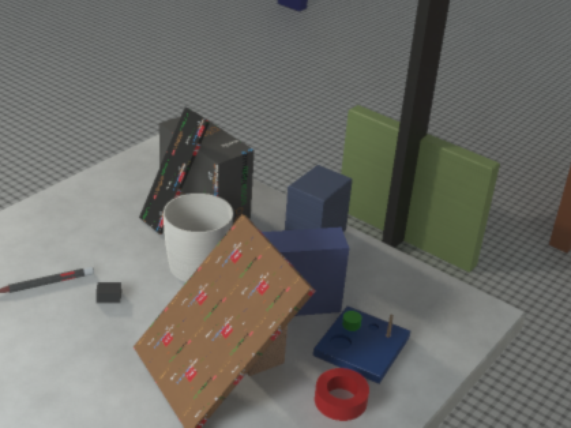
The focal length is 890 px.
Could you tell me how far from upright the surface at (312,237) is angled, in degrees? 90 deg
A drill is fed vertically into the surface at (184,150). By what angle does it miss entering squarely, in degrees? 63 deg
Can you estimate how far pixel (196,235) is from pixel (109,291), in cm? 11.6 centimeters
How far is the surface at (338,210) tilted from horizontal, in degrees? 90 deg
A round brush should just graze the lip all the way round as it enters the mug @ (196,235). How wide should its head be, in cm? 7.7 centimeters
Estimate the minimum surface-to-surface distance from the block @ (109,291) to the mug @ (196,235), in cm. 6.2 centimeters
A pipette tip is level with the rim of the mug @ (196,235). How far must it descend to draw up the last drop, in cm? 7.2 centimeters
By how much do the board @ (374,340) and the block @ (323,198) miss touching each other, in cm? 11.0 centimeters
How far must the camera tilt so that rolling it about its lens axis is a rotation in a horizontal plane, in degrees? 55 deg
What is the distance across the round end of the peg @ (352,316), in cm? 2.1 centimeters
